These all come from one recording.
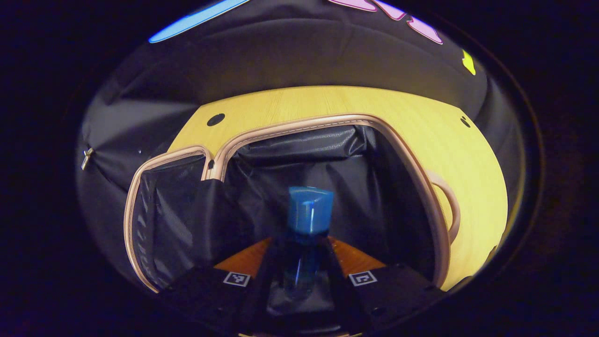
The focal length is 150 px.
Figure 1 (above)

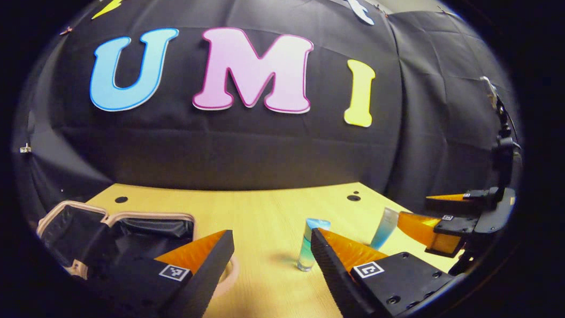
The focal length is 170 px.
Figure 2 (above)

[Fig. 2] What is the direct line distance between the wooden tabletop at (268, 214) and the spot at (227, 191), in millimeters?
210 mm
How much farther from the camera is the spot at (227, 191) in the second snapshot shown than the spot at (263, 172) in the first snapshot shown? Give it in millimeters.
397 mm
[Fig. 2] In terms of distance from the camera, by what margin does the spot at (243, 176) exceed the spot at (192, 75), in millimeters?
199 mm
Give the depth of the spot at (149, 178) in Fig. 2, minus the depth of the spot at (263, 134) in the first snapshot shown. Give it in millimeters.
325 mm
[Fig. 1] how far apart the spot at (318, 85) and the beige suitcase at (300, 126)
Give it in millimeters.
309 mm
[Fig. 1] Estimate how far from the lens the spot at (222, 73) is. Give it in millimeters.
284 mm
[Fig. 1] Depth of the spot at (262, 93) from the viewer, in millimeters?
390 mm
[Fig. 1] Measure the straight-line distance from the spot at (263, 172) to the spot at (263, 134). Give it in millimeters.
64 mm
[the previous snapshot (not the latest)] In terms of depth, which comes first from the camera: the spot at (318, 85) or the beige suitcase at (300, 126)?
the beige suitcase at (300, 126)
